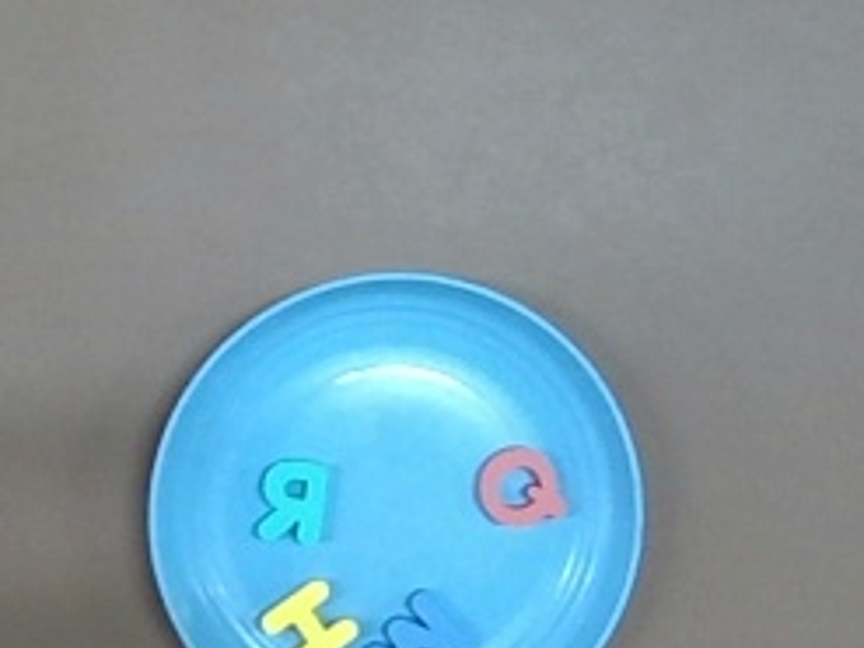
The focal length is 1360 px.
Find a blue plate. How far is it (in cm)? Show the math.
Location: (397, 481)
Opposite edges: (152, 516), (641, 516)
Size in the image = 641 − 152 = 489 px
Real size ≈ 19.5 cm
Distance from the camera = focal length × real size ÷ size in the image = 1360 × 19.5 ÷ 489 = 54.2 cm
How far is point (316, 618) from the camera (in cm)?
56.0
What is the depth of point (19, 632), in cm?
56.5
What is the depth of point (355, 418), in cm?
55.5
